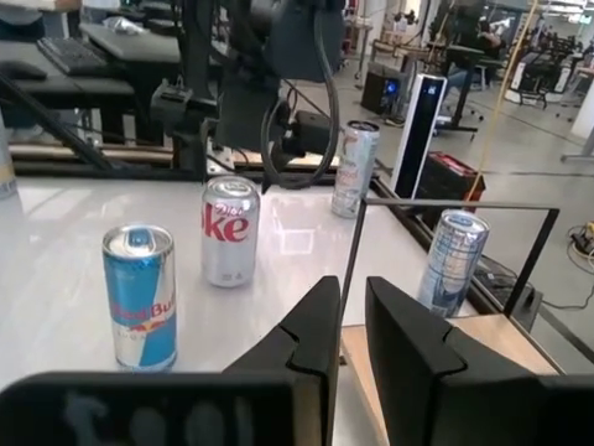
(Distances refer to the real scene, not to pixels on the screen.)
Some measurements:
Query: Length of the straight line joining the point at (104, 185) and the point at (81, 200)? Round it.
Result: Approximately 6 centimeters.
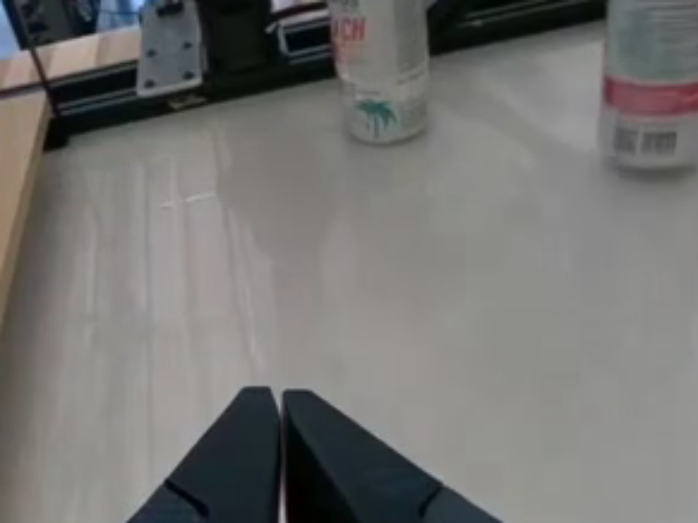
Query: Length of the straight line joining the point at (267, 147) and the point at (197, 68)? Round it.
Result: Approximately 10 centimeters.
